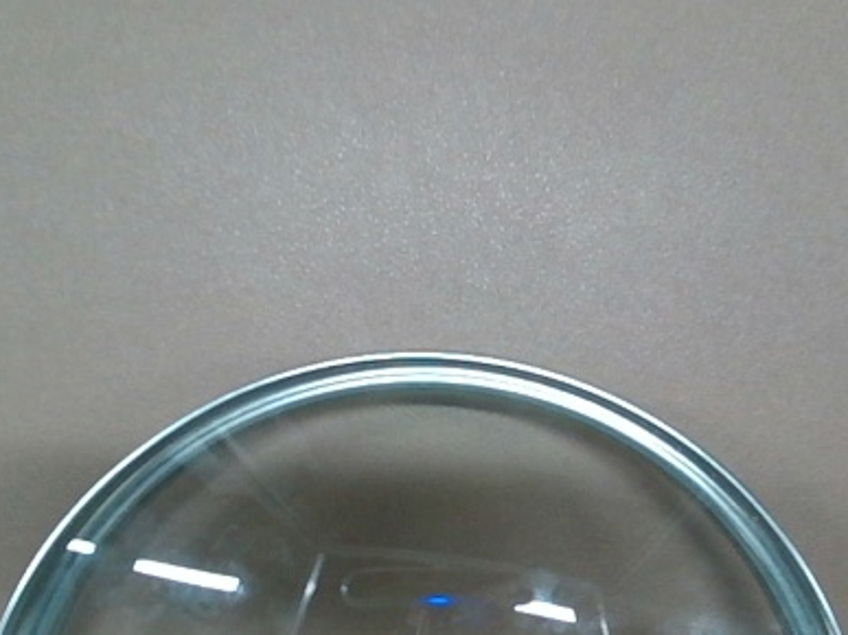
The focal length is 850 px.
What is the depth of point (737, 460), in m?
0.186
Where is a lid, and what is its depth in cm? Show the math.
Position in the image: (413, 546)
Edges: (23, 583), (816, 585)
Apparent size = sqrt((816 - 23)**2 + (585 - 583)**2) = 793 px
Real size ~ 16.4 cm
Depth = focal length * real size / apparent size = 850 * 16.4 / 793 = 17.6 cm
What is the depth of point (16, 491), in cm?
17.7
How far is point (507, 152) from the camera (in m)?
0.181
